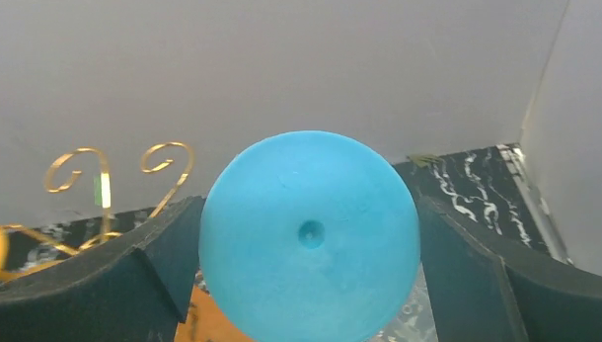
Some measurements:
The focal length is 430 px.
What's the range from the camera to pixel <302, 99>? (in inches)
roughly 25.3 inches
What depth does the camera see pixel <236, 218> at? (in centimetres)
roughly 14.4 centimetres
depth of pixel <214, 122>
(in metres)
roughly 0.660 metres
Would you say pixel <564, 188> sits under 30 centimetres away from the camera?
nope
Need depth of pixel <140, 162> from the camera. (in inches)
roughly 28.0 inches
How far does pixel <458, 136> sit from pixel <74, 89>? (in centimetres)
roughly 61.1 centimetres
